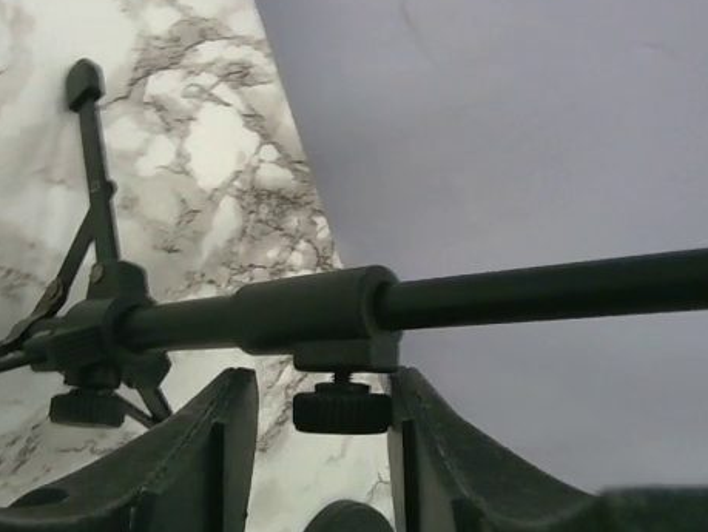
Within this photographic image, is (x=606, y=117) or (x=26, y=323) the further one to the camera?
(x=606, y=117)

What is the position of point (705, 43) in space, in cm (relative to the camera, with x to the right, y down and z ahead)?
(17.5, -11.0, 30.7)

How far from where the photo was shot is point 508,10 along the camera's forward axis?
0.34m

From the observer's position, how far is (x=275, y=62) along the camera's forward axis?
397 millimetres

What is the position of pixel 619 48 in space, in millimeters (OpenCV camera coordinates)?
(139, -114, 324)

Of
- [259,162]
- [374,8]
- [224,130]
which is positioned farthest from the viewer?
[374,8]

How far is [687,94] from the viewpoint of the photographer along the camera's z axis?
0.32 metres

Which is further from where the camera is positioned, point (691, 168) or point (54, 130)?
point (691, 168)

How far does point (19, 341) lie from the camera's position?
0.21 metres

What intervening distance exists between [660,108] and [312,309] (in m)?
0.27

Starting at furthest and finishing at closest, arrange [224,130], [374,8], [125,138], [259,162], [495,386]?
[495,386] → [374,8] → [259,162] → [224,130] → [125,138]

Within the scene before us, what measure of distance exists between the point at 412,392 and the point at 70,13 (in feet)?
0.75

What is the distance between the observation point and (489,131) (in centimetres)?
36.9

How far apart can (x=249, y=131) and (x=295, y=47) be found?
0.09 metres

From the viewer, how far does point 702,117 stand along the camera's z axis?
1.047 ft

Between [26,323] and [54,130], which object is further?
[54,130]

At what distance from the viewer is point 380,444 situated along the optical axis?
415mm

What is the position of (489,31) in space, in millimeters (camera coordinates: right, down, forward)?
(76, -132, 349)

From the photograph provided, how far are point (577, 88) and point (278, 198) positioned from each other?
178 millimetres

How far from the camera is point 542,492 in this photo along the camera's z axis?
0.234ft

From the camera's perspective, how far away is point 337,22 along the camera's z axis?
385 millimetres

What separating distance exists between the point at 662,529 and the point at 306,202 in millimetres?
355

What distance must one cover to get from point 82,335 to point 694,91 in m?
0.31
